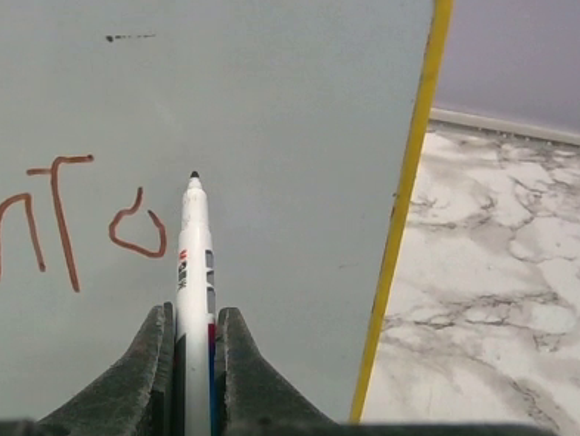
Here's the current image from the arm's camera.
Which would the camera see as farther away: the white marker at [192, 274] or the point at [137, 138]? point at [137, 138]
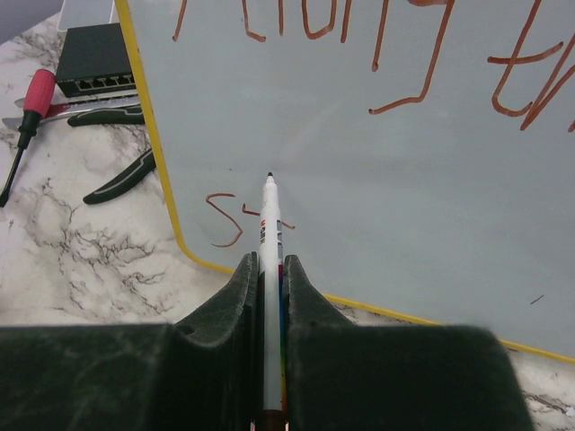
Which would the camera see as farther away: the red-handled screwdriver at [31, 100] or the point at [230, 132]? red-handled screwdriver at [31, 100]
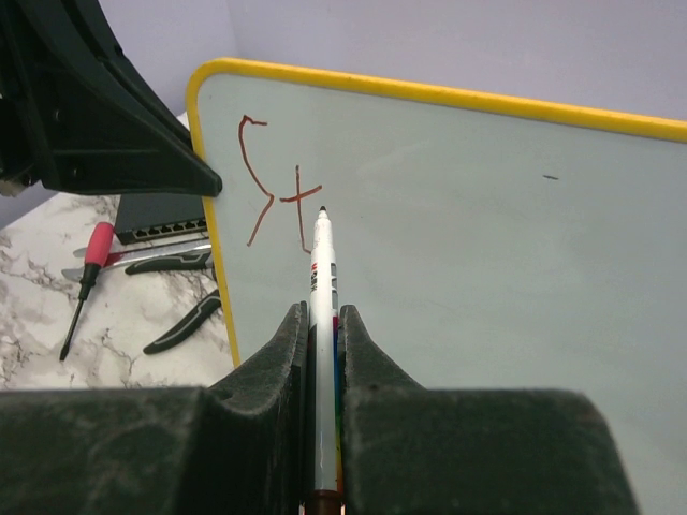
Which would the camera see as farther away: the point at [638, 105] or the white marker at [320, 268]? point at [638, 105]
